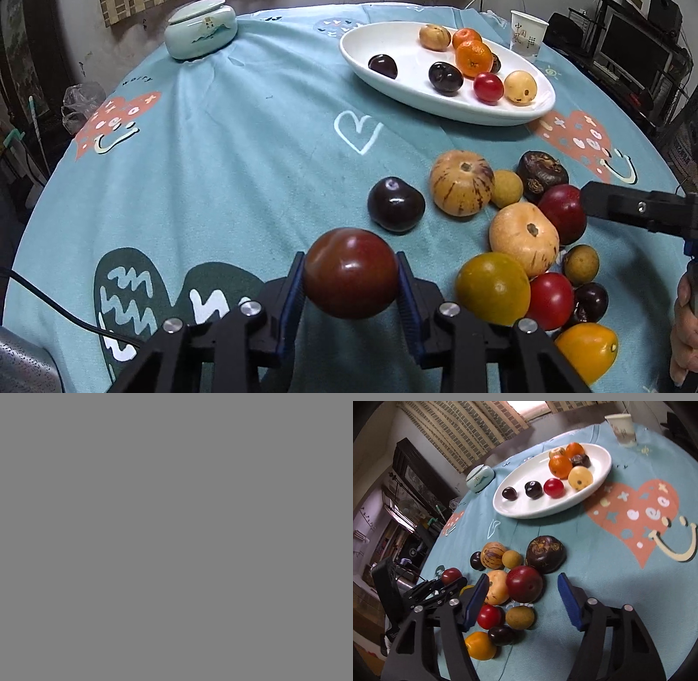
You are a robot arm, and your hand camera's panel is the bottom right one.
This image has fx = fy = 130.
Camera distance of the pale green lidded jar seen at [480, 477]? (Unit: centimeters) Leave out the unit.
48.4
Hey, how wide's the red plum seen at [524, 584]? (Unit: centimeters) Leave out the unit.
3.7
